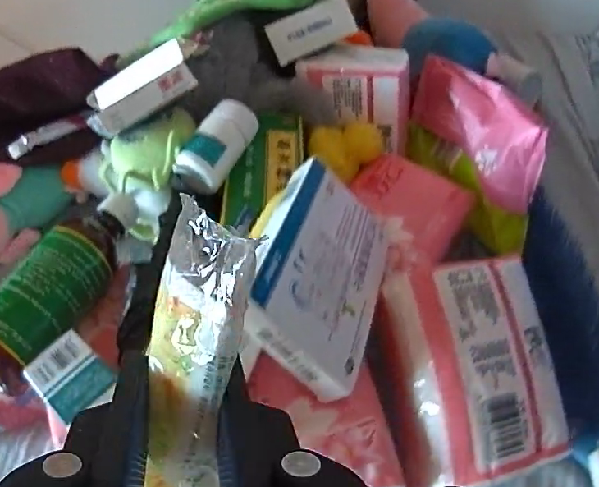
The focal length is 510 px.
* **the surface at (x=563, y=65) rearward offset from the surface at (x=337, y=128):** 201 mm
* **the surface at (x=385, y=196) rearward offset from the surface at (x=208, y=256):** 246 mm
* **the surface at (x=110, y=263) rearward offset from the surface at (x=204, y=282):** 186 mm
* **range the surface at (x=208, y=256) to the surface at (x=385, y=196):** 260 mm
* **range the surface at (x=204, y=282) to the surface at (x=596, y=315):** 292 mm
